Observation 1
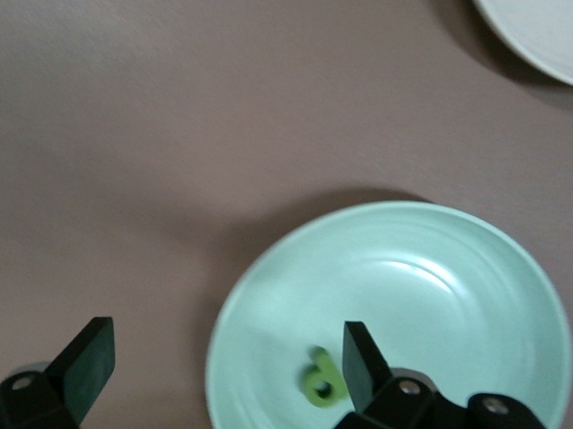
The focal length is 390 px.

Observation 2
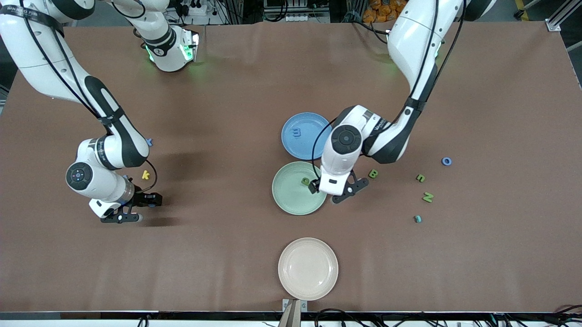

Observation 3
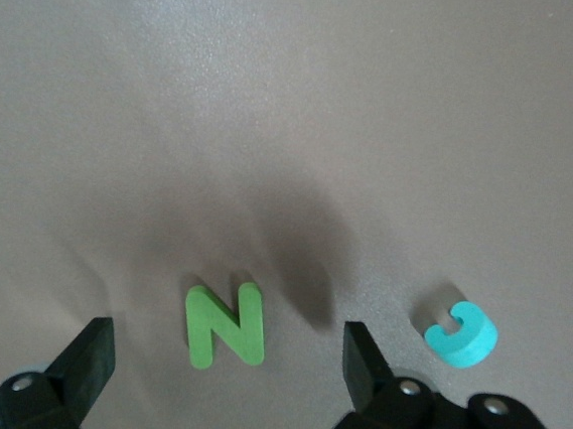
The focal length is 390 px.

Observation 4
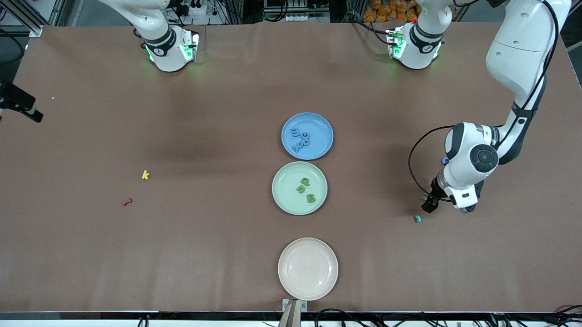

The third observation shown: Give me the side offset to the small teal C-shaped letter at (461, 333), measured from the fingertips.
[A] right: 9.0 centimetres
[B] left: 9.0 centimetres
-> A
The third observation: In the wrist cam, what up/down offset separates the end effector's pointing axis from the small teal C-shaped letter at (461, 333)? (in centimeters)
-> Up: 0.9 centimetres
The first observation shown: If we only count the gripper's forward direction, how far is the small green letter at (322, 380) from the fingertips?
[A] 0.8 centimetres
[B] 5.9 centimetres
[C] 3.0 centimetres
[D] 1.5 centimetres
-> B
